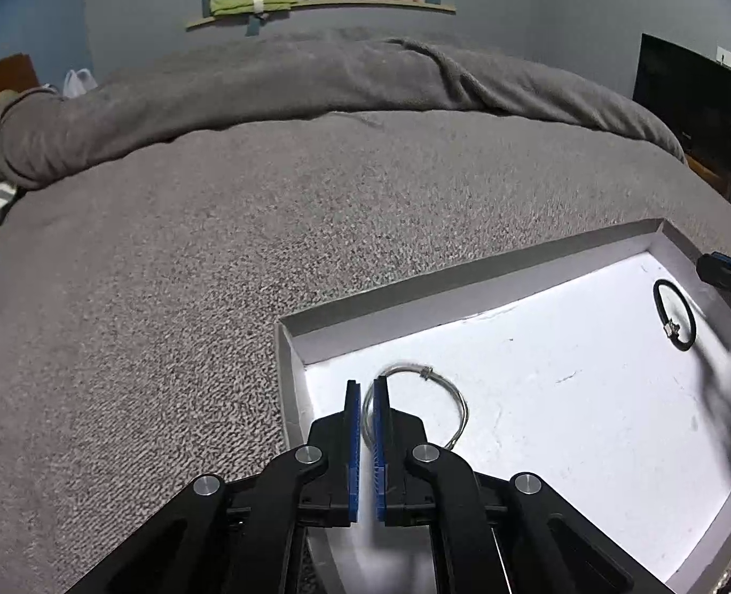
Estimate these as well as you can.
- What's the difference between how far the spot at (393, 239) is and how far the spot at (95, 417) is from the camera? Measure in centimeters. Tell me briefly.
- Approximately 9.6 centimetres.
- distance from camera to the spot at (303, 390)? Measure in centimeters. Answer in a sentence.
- Its depth is about 13.6 centimetres.
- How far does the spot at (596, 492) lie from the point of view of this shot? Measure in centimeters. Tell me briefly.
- Maybe 9.7 centimetres.
